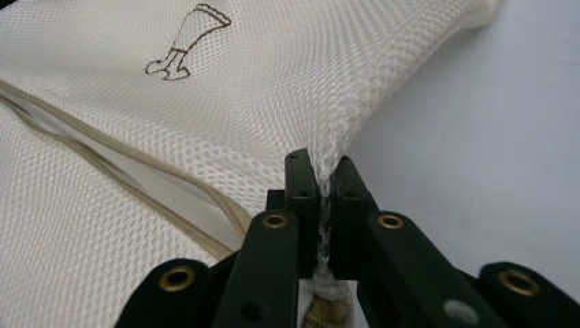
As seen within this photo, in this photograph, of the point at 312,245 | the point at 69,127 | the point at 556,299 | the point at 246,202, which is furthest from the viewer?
the point at 69,127

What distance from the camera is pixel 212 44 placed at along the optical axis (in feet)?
0.74

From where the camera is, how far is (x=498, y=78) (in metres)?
0.19

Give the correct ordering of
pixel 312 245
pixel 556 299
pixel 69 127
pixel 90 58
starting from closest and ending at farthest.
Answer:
1. pixel 556 299
2. pixel 312 245
3. pixel 69 127
4. pixel 90 58

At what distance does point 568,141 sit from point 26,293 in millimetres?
289

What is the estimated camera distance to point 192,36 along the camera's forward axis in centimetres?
23.6

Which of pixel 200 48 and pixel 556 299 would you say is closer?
pixel 556 299

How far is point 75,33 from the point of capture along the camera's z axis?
275 millimetres

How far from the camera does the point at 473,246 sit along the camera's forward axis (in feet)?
0.47

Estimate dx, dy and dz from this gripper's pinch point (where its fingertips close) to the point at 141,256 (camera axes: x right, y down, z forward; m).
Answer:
(-0.073, 0.033, 0.015)

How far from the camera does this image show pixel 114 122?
0.17m

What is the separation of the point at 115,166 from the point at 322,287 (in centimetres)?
14.4

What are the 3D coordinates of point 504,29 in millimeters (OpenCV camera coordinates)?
(152, -95, 209)

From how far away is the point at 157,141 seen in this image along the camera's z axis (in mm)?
154

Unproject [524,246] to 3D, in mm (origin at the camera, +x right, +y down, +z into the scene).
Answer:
(110, 39, 139)

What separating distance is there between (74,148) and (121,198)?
0.06 meters

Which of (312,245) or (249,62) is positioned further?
(249,62)

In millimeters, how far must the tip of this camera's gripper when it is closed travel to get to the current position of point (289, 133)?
37

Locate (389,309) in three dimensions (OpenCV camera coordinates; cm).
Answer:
(2.2, 3.3, 6.6)

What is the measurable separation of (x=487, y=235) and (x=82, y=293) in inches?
7.43

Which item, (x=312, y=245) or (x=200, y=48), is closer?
(x=312, y=245)

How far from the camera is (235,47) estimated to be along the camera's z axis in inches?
8.61

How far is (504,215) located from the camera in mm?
147

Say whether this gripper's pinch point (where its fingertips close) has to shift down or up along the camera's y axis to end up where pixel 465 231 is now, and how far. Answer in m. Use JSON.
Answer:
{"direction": "down", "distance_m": 0.027}

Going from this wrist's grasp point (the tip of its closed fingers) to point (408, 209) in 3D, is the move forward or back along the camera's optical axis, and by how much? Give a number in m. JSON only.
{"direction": "forward", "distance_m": 0.047}

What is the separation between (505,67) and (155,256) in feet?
0.76

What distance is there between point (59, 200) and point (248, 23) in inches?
6.71
